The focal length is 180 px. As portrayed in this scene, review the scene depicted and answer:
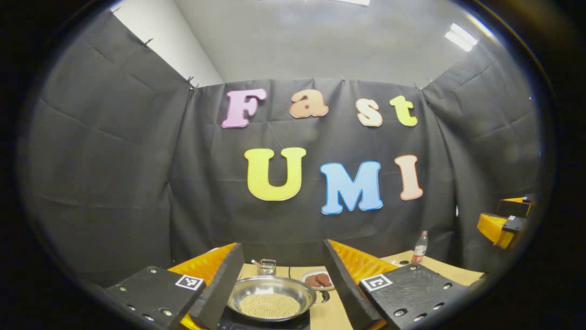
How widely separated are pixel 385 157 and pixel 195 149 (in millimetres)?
1201

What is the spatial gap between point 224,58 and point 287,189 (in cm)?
265.3

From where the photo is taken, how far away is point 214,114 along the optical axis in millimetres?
1064

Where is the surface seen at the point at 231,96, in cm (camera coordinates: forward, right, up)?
(111.1, -44.3, 56.3)

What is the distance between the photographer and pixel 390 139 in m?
1.003

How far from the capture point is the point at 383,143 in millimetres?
995

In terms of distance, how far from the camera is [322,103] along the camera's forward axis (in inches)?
42.75

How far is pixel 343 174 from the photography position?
0.944 m

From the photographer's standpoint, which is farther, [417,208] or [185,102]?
[185,102]

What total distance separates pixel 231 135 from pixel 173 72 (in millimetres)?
870

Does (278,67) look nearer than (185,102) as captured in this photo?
No

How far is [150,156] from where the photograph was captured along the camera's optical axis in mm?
743

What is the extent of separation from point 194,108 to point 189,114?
73 mm

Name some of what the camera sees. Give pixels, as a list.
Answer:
- steel pot (271, 297)
- bottle (420, 247)
- small wire basket (266, 266)

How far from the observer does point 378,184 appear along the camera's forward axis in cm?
92.4

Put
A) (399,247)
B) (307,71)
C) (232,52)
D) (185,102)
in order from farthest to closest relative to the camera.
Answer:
(307,71) > (232,52) > (185,102) > (399,247)

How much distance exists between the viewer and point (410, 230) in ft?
2.749

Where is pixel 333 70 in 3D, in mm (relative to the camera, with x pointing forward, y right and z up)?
(2336, 671, 1713)
